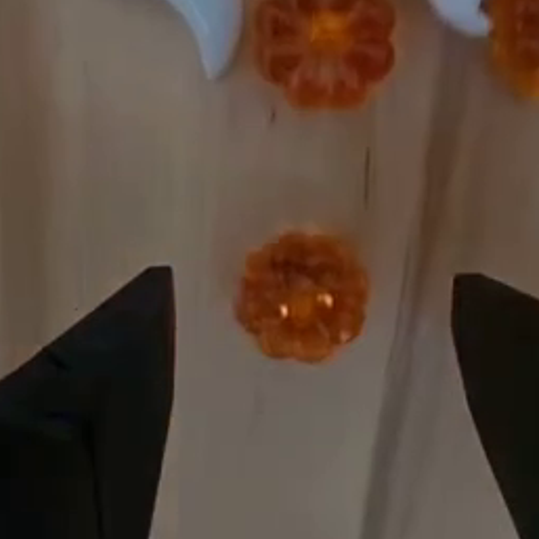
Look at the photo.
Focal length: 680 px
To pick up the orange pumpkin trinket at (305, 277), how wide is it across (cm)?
Approximately 2.3cm
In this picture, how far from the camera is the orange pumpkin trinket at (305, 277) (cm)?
Approximately 11.9cm
